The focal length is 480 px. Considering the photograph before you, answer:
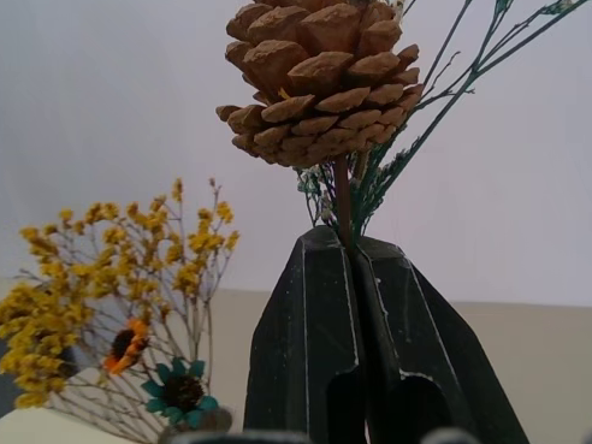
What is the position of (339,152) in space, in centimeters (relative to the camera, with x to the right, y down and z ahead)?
(0.8, -1.3, 8.7)

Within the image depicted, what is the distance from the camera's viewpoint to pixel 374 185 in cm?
10.1

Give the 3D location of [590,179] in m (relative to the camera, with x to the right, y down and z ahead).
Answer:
(0.342, -0.049, 0.538)

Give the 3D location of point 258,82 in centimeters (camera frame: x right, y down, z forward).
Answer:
(-0.7, -2.6, 8.9)

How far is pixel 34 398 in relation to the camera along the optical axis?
267 millimetres

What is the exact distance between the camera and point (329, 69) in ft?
0.26

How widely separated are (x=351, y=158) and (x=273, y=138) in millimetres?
19

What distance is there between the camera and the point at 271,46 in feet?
0.28

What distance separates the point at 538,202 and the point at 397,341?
59.0 centimetres

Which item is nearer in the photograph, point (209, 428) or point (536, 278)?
point (209, 428)

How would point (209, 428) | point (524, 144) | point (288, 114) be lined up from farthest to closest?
point (524, 144), point (209, 428), point (288, 114)

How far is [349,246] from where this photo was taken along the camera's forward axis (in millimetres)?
93

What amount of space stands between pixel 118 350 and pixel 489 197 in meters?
0.49

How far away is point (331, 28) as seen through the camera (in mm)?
82

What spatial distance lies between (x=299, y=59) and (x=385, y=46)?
0.64 inches

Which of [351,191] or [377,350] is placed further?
[351,191]

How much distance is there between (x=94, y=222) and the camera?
1.107 feet

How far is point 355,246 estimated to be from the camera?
9.2cm

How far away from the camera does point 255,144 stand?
0.300ft

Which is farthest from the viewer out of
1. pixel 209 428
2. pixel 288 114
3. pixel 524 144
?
pixel 524 144

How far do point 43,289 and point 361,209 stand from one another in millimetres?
269

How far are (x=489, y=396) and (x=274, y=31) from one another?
0.07m

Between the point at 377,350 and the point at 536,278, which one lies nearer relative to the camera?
the point at 377,350
